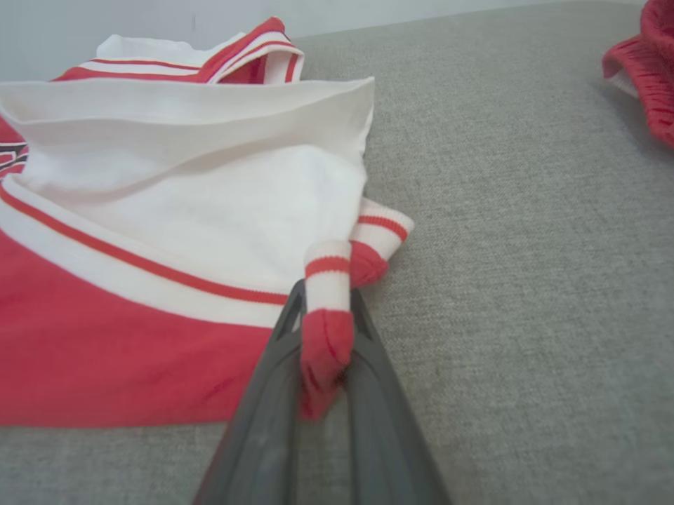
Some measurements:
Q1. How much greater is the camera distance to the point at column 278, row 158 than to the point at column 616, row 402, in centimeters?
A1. approx. 5.5 cm

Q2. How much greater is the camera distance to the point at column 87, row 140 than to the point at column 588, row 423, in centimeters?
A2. approx. 5.3 cm

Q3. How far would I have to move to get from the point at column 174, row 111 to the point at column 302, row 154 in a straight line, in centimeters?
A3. approx. 5.0 cm

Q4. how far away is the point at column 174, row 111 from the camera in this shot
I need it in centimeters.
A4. approx. 13.2 cm

